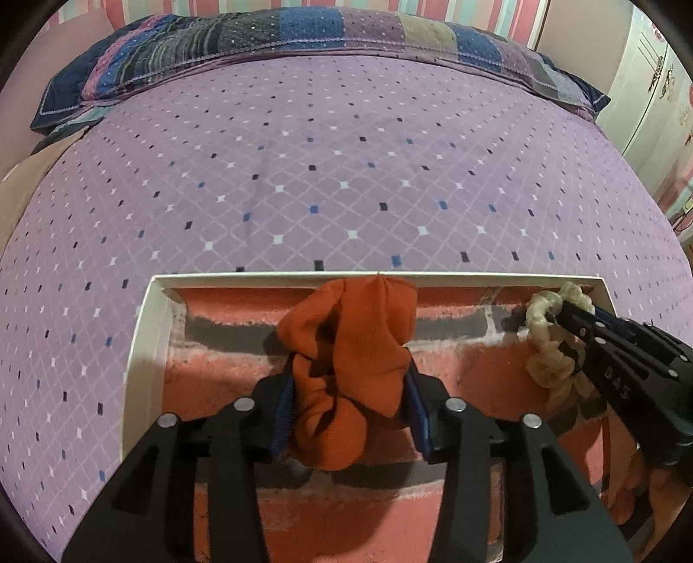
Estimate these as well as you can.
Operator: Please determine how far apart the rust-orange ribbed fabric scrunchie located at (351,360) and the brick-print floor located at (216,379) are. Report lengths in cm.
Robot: Around 8.8 cm, point to point.
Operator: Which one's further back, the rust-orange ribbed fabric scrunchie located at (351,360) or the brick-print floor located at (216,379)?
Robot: The brick-print floor is the farther one.
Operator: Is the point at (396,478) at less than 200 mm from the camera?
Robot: Yep
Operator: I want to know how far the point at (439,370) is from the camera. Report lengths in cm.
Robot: Maybe 14.3 cm.
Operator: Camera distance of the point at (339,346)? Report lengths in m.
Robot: It's about 0.097 m away.
